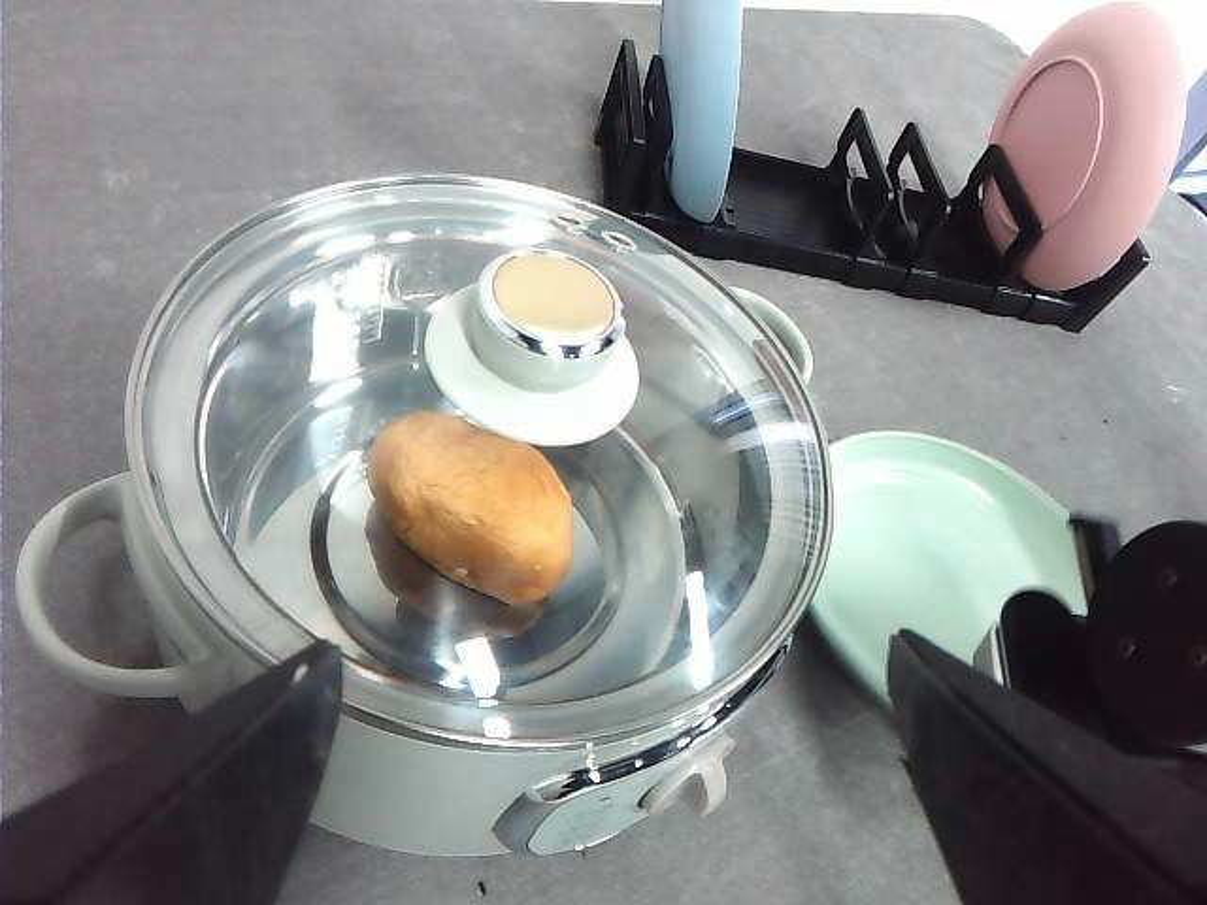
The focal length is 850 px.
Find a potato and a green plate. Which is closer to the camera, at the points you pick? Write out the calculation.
Potato: at (472, 498), depth ≈ 32.5 cm
Green plate: at (945, 532), depth ≈ 53.2 cm
Depths: 32.5 < 53.2
Closer: potato
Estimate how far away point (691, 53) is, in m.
0.491
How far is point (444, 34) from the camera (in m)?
0.698
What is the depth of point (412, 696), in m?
0.240
